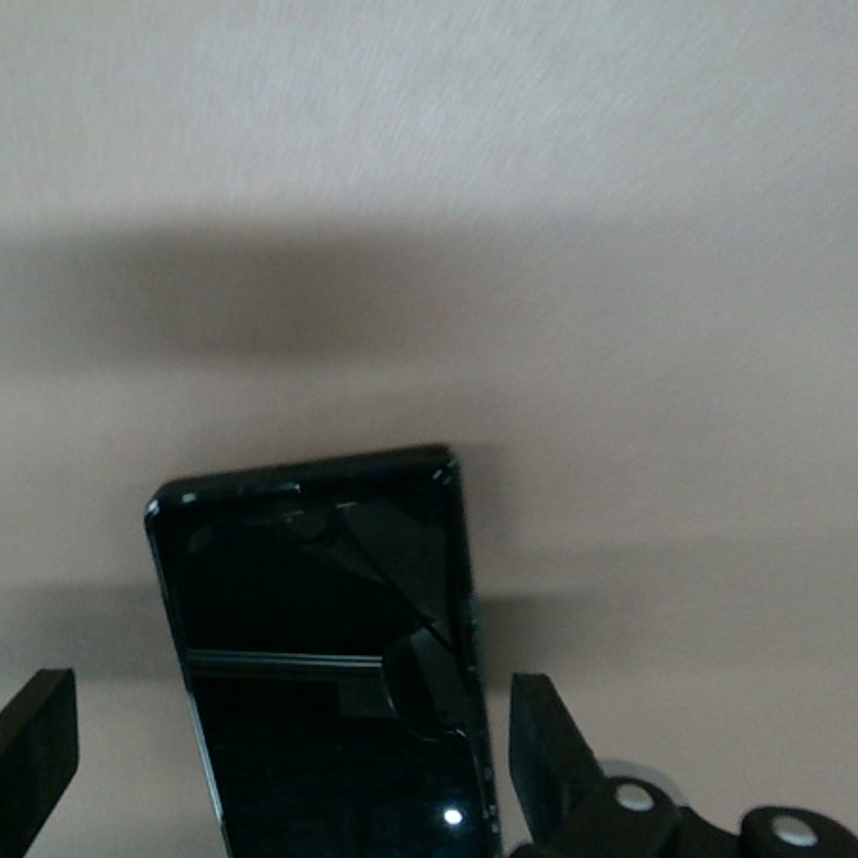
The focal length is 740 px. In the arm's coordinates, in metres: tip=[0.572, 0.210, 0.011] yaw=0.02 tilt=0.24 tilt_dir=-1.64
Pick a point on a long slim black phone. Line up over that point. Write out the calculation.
Long slim black phone: at (317, 578)
Spot straight below the gripper: (295, 683)
Gap right in the picture ~ 0.007 m
Gap up in the picture ~ 0.027 m
Picture right, in the arm's axes = (cos(yaw), sin(yaw)) = (cos(0.02), sin(0.02)) = (1.000, 0.020)
Picture up, in the arm's axes = (-sin(yaw), cos(yaw)) = (-0.020, 1.000)
Move = gap right * picture right + gap up * picture up = 0.007 * (1.000, 0.020) + 0.027 * (-0.020, 1.000) = (0.006, 0.027) m
New position = tip + move = (0.572, 0.210) + (0.006, 0.027) = (0.578, 0.237) m
Length of the move = sqrt(0.006**2 + 0.027**2) = 0.028 m
Lined up to begin with (within 0.02 m)? 0.028 >= 0.02, so no
